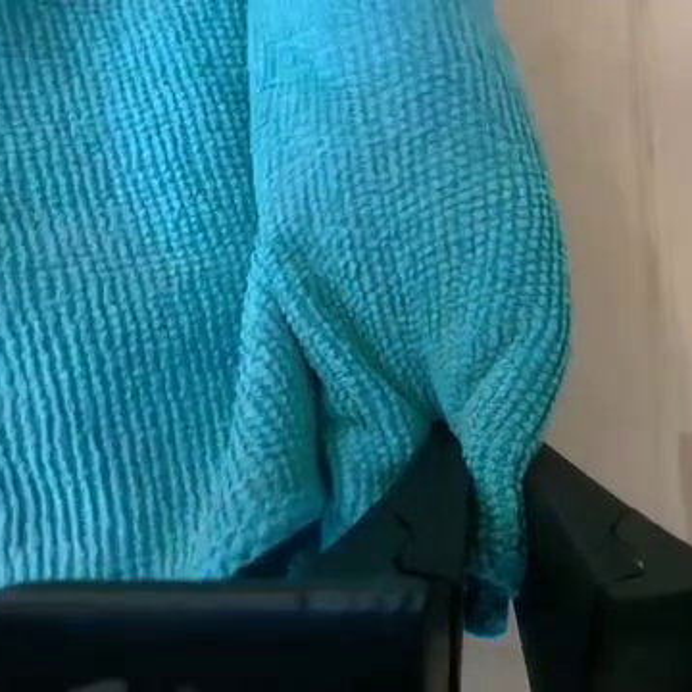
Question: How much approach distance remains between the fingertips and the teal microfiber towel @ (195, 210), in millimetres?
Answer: About 12 millimetres, forward only.

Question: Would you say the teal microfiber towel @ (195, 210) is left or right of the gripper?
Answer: Left, I think.

